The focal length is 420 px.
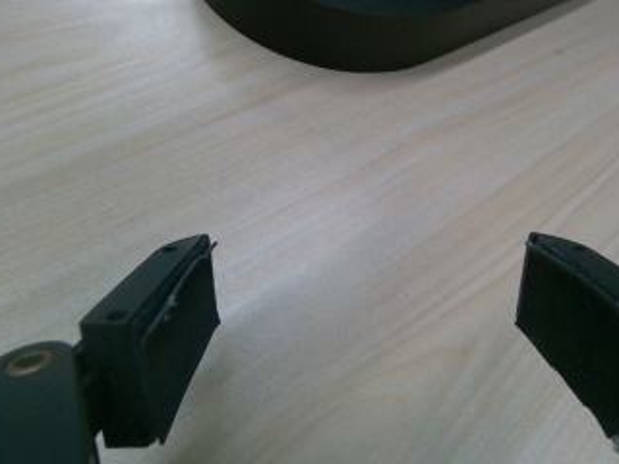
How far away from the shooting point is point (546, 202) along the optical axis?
0.17 metres

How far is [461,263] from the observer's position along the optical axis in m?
0.15

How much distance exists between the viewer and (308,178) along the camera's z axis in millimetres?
158

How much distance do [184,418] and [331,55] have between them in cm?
14.8

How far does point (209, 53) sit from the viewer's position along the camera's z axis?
17.6 centimetres

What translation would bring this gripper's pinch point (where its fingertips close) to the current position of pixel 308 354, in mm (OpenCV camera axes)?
(-15, 31, 17)

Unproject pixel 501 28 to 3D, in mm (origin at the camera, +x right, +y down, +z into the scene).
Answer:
(104, -110, 222)

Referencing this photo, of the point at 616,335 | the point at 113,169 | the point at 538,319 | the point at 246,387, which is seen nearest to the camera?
the point at 616,335

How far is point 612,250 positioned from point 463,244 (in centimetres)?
7.0

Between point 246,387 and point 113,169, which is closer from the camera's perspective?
point 246,387

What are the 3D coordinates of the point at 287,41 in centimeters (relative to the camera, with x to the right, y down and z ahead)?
(-0.9, -8.0, 17.6)

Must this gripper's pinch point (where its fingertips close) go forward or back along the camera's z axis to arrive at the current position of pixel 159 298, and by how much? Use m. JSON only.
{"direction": "back", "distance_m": 0.040}

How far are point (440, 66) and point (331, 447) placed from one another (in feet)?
0.57

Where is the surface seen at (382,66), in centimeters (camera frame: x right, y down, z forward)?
(3.3, -7.5, 18.8)

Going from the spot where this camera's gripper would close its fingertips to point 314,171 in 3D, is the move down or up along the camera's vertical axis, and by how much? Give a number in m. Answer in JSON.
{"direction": "up", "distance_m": 0.031}

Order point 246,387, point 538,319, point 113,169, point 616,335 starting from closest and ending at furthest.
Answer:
point 616,335, point 538,319, point 246,387, point 113,169

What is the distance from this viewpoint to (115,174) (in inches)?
5.71

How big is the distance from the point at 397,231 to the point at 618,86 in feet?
0.56

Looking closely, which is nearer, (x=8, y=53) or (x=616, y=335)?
(x=616, y=335)

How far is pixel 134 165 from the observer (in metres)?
0.15

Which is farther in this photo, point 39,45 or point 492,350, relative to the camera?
point 39,45

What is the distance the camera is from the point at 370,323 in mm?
138

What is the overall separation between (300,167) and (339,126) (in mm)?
27

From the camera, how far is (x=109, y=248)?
0.13 m

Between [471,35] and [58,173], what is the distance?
0.19 meters

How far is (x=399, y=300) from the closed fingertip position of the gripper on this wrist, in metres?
0.04

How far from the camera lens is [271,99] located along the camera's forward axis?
0.17 meters
